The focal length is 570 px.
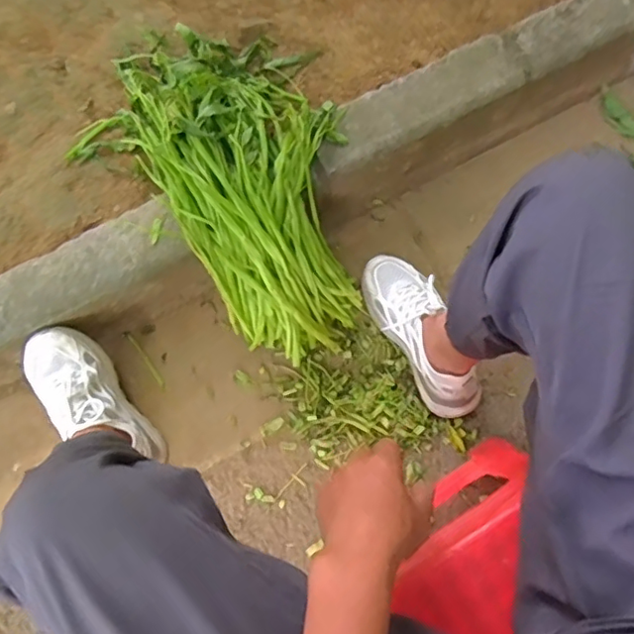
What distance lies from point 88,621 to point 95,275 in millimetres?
504

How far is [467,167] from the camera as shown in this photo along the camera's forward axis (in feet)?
2.909

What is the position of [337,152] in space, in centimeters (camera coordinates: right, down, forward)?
(2.7, -22.3, 77.2)

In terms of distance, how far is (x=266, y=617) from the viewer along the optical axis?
1.177 ft

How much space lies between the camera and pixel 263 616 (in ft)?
1.173

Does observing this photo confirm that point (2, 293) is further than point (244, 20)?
No

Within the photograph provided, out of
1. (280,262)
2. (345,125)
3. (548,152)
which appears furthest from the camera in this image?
(548,152)

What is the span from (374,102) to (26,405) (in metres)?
0.659

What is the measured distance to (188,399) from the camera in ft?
2.677

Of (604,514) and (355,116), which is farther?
(355,116)

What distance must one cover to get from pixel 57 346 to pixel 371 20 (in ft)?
2.250

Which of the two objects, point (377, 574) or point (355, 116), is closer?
point (377, 574)

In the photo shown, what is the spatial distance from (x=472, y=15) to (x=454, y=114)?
24.8 cm

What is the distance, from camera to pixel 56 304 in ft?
2.409

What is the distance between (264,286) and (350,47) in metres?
0.444

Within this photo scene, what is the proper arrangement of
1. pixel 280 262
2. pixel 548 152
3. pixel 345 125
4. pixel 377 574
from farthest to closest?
pixel 548 152 → pixel 345 125 → pixel 280 262 → pixel 377 574

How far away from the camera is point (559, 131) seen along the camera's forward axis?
0.880 meters

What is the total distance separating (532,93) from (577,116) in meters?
0.100

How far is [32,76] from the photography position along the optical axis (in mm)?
898

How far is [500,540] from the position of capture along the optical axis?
0.488 meters

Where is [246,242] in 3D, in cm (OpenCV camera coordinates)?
(-8.6, -9.0, 69.1)

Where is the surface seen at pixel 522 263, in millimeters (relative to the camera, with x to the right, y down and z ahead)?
(137, -36, 380)

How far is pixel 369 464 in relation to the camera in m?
0.418
